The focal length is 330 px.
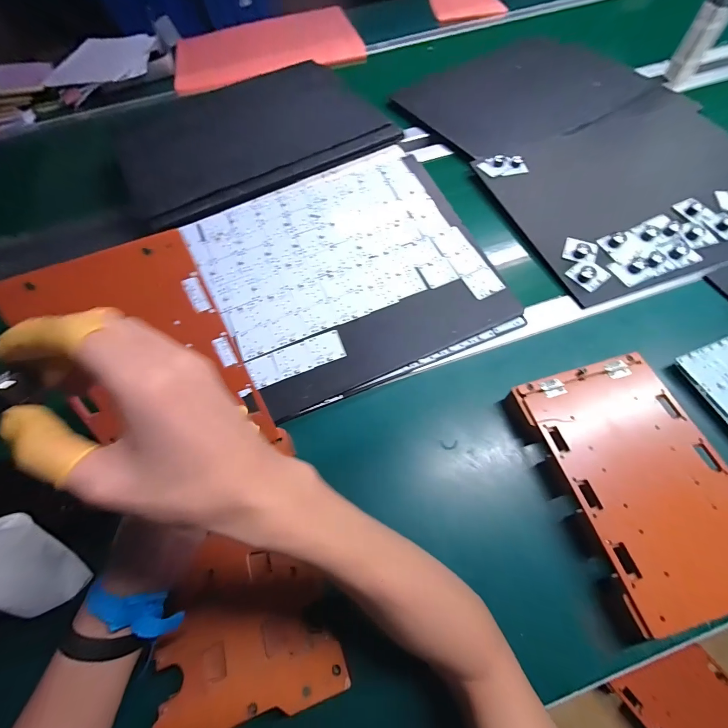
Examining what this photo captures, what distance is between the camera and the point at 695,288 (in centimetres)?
47.4

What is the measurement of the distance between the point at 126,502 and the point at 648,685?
2.556ft

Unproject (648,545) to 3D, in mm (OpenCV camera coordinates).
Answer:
(271, 173, 316)

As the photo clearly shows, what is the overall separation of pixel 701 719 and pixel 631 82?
1.15 m

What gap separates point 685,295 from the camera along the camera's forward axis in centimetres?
46.9

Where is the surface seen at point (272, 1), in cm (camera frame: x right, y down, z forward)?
(-42.7, -169.9, 155.4)

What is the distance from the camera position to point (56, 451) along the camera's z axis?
0.15m

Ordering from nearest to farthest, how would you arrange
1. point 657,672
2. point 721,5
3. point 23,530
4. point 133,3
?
point 23,530, point 657,672, point 721,5, point 133,3

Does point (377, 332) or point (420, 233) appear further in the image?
point (420, 233)

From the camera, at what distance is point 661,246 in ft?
1.68

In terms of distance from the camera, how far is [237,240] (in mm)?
531

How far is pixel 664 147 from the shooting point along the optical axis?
0.62 m

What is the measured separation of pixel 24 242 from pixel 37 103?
0.46m

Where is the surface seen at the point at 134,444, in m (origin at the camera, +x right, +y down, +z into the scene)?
(-0.102, 0.036, 0.148)

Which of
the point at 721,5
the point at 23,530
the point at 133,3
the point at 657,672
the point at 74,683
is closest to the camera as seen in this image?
the point at 74,683

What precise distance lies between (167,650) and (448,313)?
48.3 centimetres

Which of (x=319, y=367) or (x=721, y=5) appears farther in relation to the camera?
(x=721, y=5)

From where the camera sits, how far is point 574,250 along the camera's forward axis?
1.700 feet

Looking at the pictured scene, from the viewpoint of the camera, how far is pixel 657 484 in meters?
0.34

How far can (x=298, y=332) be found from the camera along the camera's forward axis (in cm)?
47.4

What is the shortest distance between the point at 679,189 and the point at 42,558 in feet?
3.52

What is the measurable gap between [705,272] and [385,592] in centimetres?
63.0

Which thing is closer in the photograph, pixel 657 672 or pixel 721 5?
pixel 657 672
